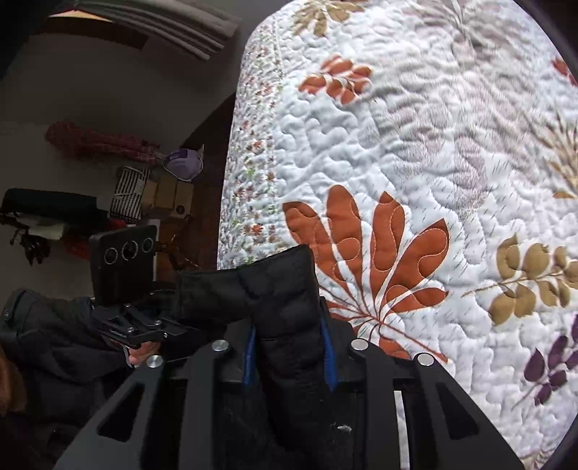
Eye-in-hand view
Give the depth of point (262, 94) relative to the camera. In inches, please.
Answer:
9.8
In this picture, how far from the camera is point (454, 286)? In inches, please.
Answer:
4.5
How far does the camera sit from point (272, 192)? In inches, please.
Answer:
8.6
Give the 3D distance separating point (430, 222) and point (272, 192). In inches, please.
Answer:
5.9
If I'm looking through this camera, how far away is point (341, 302)? In inches, please.
Answer:
6.5
Check which of point (430, 222) and point (110, 163) is farther from the camera.
Answer:
point (110, 163)
I need to know: is point (219, 424) over 3 in from the camera?
Answer:
no
From point (341, 302), how far is point (219, 424)? In inches, please.
Answer:
5.3
